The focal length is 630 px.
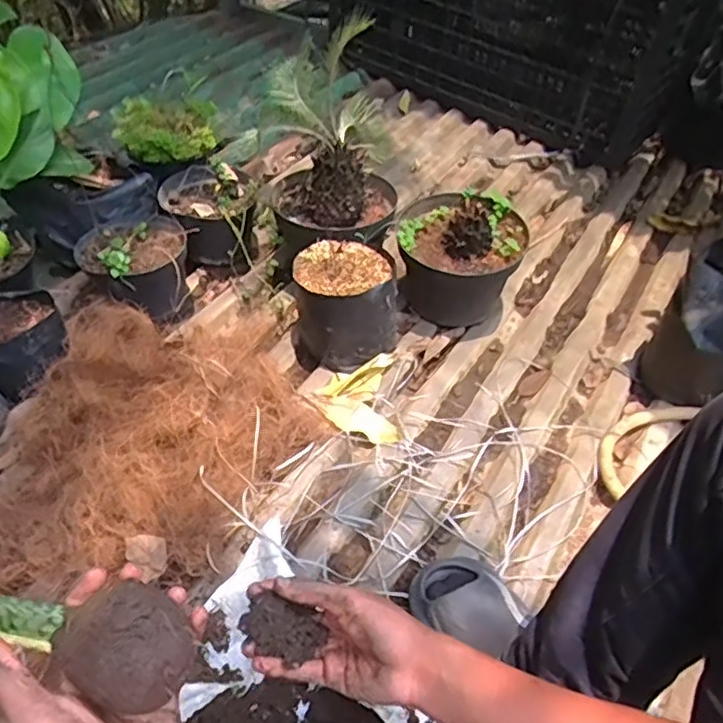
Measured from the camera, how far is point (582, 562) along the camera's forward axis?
54.4 cm

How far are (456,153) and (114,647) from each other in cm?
144.4

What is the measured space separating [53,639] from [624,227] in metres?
1.283

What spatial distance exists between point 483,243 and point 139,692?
33.04 inches

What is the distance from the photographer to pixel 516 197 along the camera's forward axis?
1.459 metres

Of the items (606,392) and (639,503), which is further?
(606,392)

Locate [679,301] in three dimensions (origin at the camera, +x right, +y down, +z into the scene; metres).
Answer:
(0.456, -0.085, 0.898)

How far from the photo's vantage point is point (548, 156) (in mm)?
1531

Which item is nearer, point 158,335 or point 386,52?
point 158,335

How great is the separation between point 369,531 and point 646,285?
0.761 m

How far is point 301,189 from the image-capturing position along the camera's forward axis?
113.3 centimetres

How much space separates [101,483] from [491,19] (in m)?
1.474

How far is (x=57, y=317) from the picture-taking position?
0.925 metres

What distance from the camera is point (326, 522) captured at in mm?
815

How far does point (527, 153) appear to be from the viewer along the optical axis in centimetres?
158.8

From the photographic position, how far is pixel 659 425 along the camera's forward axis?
3.055 ft

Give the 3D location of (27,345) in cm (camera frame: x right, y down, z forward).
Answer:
(-46.3, -2.1, 87.6)

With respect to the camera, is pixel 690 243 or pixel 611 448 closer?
pixel 611 448

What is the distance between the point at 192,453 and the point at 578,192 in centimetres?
109.7

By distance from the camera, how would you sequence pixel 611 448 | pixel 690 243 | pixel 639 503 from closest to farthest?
pixel 639 503 < pixel 611 448 < pixel 690 243

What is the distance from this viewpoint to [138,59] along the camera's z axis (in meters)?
1.747

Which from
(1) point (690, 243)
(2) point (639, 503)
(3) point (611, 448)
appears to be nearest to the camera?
(2) point (639, 503)

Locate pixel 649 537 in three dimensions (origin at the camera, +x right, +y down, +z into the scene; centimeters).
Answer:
(21.2, 13.0, 45.4)
